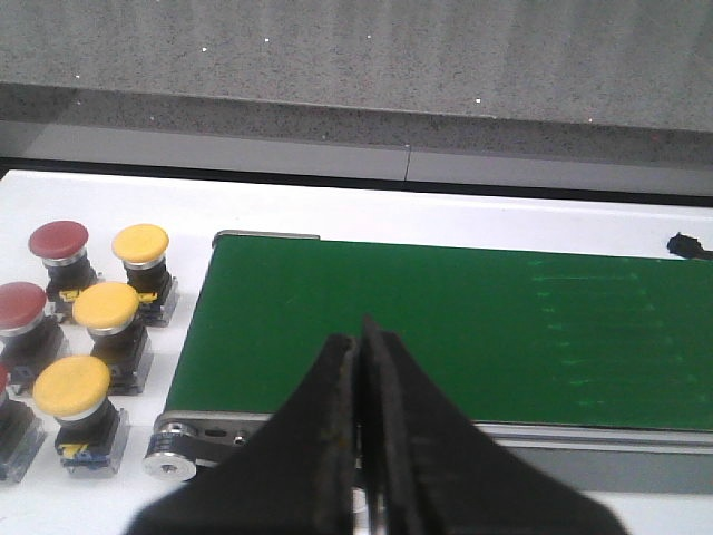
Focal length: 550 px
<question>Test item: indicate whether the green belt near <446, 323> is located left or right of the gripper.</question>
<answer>right</answer>
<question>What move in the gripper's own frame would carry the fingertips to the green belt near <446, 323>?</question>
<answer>0.062 meters right; 0.104 meters down; 0.224 meters forward</answer>
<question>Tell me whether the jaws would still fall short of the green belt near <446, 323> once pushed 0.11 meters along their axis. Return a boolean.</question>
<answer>True</answer>
